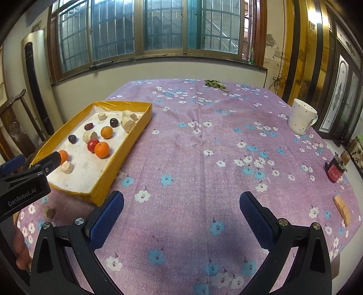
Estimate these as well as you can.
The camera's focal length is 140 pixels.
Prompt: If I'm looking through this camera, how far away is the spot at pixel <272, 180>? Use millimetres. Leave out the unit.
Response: 223

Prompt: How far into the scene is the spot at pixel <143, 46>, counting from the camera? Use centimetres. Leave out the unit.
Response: 114.3

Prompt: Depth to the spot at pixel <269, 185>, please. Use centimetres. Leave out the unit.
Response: 21.5

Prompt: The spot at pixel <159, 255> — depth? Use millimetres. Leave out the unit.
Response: 137

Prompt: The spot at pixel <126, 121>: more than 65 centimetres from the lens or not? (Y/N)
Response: N

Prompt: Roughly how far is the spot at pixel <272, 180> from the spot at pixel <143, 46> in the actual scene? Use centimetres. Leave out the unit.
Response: 159.5

